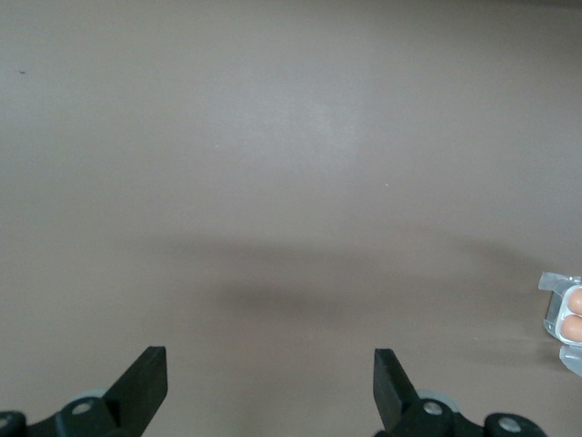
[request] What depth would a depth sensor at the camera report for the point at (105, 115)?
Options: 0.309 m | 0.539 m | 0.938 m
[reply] 0.539 m
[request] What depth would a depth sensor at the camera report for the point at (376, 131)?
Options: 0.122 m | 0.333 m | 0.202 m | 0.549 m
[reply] 0.549 m
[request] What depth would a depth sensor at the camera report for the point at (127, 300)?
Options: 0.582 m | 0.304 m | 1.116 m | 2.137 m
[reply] 0.582 m
